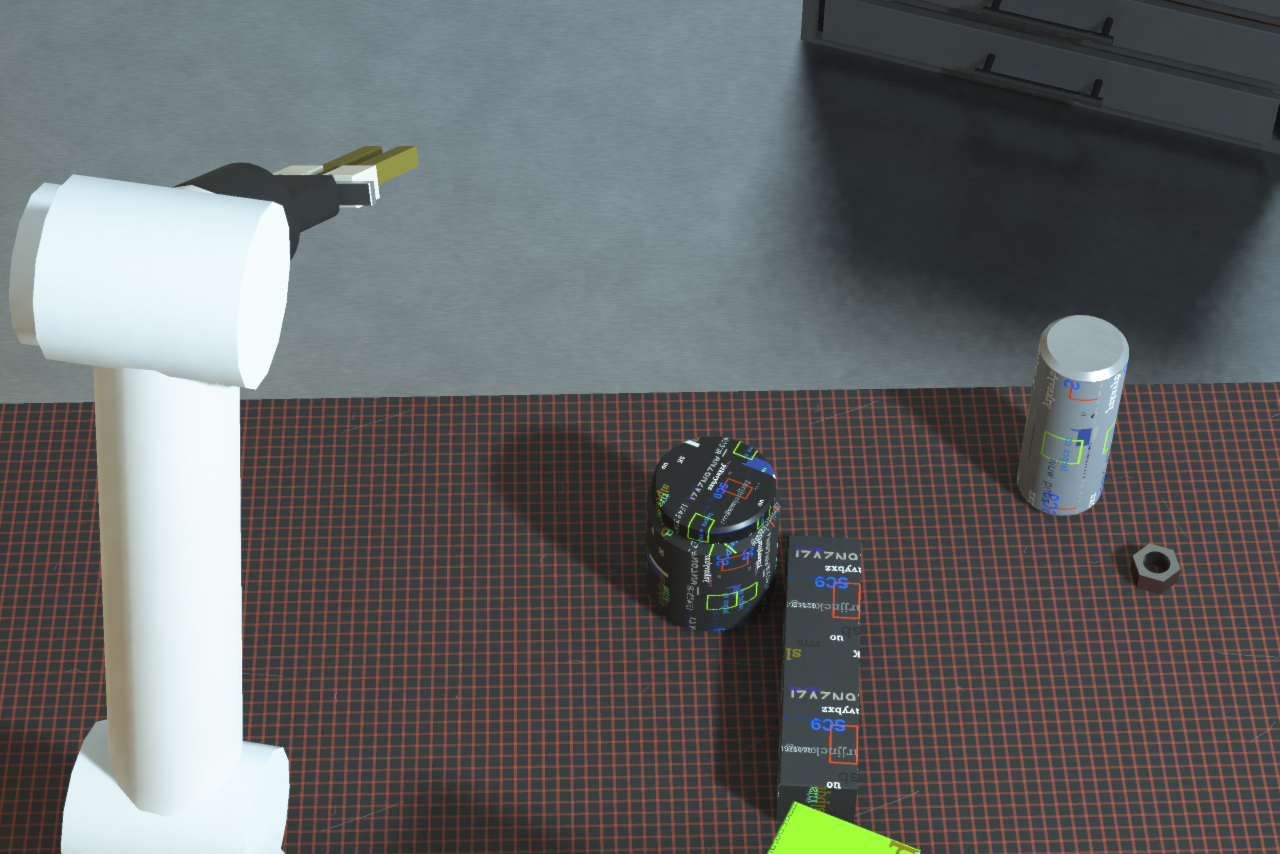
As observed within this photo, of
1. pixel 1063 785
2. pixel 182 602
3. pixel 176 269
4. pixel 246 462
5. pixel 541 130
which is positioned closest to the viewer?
pixel 176 269

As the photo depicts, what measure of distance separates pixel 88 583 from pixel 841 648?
1.507 feet

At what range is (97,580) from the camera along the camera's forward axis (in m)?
1.774

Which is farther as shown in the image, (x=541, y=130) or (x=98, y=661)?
(x=541, y=130)

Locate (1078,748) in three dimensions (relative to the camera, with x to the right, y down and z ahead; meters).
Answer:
(0.255, 0.187, 1.699)

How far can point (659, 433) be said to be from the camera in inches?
72.90

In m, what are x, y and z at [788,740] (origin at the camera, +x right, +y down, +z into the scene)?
(0.084, 0.178, 1.655)

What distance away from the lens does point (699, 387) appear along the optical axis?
277.1 cm

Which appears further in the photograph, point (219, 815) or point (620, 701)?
point (620, 701)

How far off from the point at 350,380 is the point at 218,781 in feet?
4.321

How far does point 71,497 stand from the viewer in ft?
5.955

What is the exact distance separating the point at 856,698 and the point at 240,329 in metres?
0.512

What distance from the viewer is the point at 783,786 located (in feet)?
5.371

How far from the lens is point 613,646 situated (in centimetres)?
174.4

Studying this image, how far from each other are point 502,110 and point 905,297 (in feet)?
1.568

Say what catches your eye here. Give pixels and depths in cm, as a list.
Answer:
- box [820,677]: 168.3 cm
- jar [712,533]: 167.7 cm

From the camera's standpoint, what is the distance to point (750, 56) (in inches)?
120.82

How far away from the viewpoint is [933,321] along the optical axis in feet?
9.275
